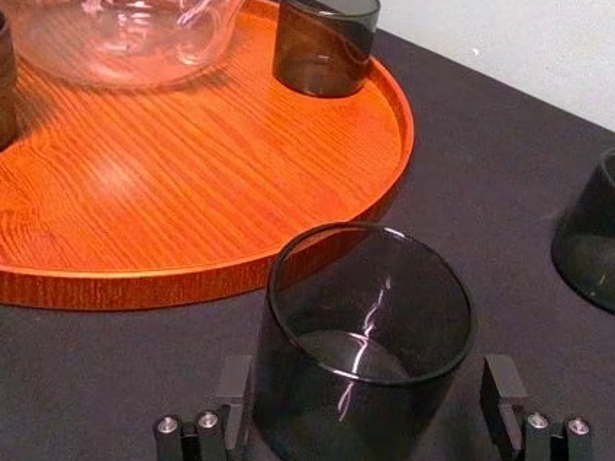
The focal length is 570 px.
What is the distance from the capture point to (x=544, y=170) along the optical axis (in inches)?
14.27

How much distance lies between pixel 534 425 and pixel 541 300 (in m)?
0.133

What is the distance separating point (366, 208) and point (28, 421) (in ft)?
0.526

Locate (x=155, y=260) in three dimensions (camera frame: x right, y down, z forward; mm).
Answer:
(-64, 12, 249)

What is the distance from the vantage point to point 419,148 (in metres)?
0.361

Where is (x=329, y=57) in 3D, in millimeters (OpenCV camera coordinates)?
(15, -112, 365)

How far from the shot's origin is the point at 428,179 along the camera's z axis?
33.6 centimetres

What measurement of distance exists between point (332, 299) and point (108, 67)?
19.9cm

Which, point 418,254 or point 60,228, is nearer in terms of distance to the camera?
point 418,254

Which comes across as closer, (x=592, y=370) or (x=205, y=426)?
(x=205, y=426)

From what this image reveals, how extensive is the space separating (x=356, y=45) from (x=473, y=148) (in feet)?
0.337

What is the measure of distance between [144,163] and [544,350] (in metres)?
0.214

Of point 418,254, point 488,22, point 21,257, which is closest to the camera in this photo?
point 418,254

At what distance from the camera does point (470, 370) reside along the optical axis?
0.761 ft

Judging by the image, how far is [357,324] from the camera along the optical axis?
0.233m

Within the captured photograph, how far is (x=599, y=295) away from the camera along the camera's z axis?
10.50 inches

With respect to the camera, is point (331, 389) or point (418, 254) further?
point (418, 254)

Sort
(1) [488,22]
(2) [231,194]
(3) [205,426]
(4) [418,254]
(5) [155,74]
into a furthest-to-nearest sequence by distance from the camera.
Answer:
(1) [488,22], (5) [155,74], (2) [231,194], (4) [418,254], (3) [205,426]

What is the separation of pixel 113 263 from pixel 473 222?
0.184m

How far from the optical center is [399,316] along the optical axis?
0.221m

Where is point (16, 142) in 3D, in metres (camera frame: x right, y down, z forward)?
(-0.147, -0.045, 0.297)

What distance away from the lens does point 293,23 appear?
0.360 meters

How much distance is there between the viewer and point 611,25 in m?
0.402
